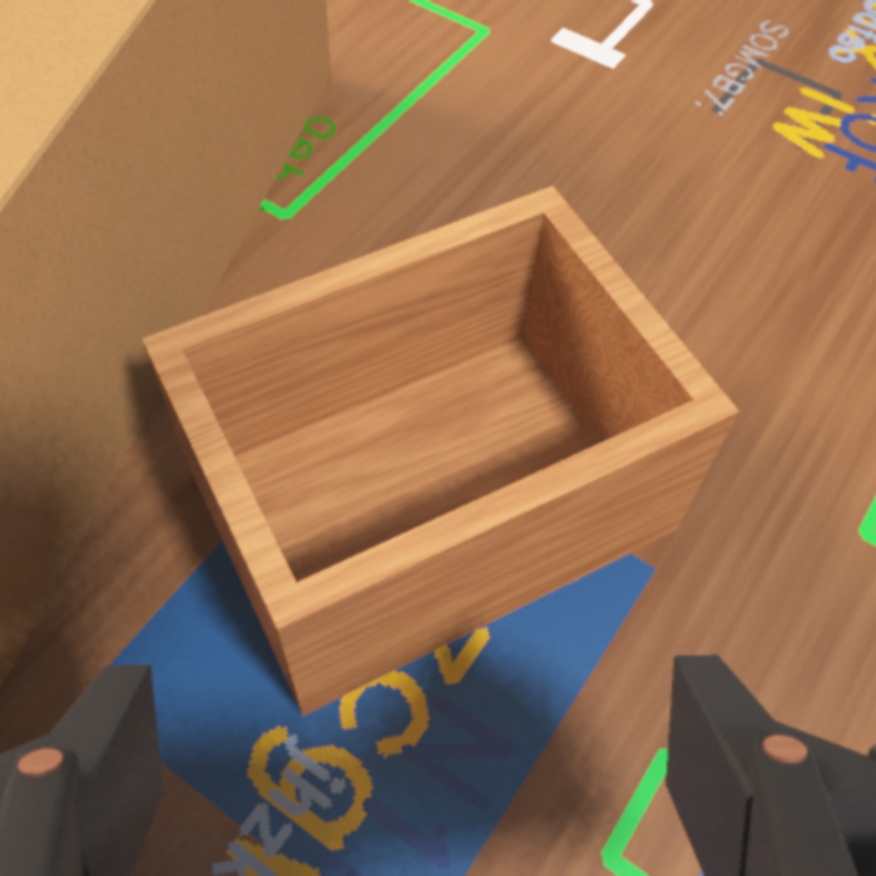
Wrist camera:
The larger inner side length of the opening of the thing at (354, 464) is 85 mm.
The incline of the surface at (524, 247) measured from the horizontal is 90 degrees.
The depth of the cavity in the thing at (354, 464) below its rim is 45 mm.
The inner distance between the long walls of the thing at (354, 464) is 57 mm.
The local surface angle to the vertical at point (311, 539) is 90 degrees.
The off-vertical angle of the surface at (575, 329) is 0 degrees.
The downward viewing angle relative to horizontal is 58 degrees.
